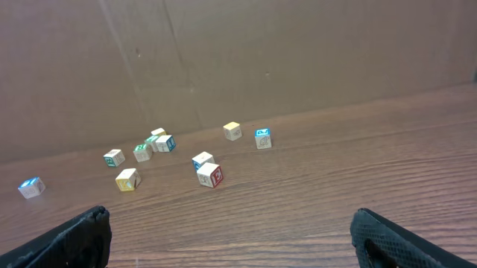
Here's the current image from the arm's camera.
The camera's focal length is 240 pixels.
Query: Tell me the sideways offset of the cream cube @ (128, 179) relative to the end effector.
(A) left by 20.5cm
(B) right by 20.5cm
Result: A
Query: If the end effector travels 10cm straight along where it's pointed, does it stop short of the cream cube @ (128, 179)?
(A) Yes
(B) No
Result: A
